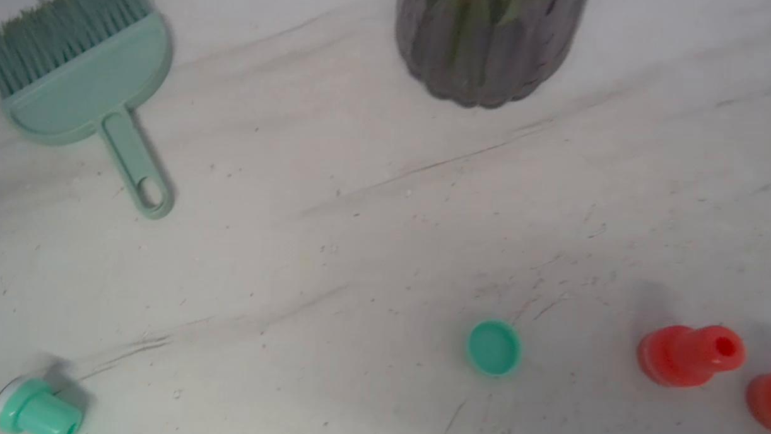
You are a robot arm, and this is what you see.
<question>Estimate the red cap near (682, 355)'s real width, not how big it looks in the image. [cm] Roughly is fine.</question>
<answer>3 centimetres.</answer>
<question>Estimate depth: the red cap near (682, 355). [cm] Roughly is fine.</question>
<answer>19 centimetres.</answer>
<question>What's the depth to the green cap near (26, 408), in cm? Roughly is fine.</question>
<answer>21 centimetres.</answer>
